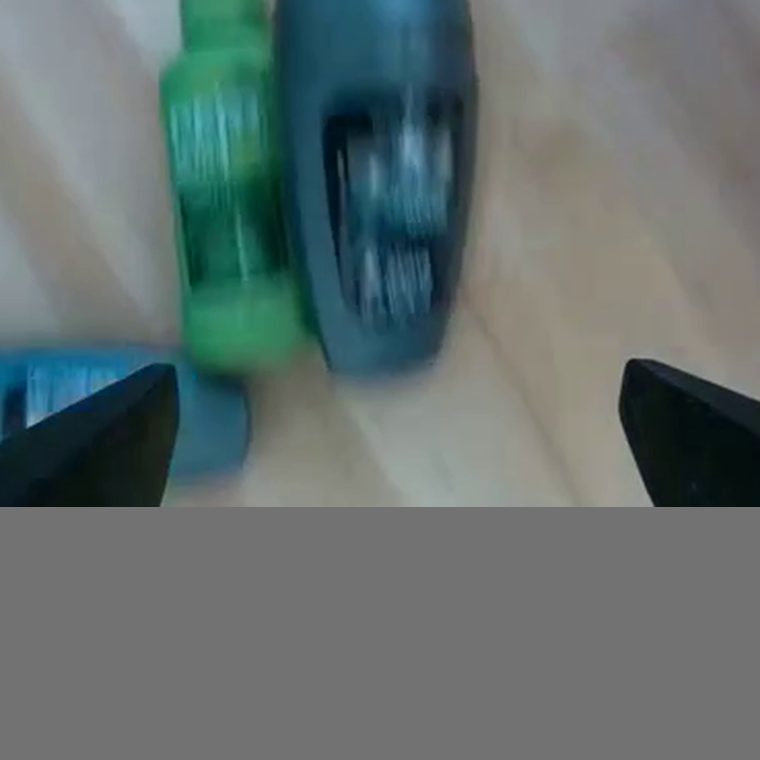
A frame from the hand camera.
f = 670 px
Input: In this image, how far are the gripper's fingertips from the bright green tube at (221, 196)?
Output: 8.1 cm
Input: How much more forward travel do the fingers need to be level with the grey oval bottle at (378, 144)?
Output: 4.5 cm
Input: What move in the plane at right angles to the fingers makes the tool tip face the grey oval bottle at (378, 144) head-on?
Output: 0.6 cm left / 3.5 cm up
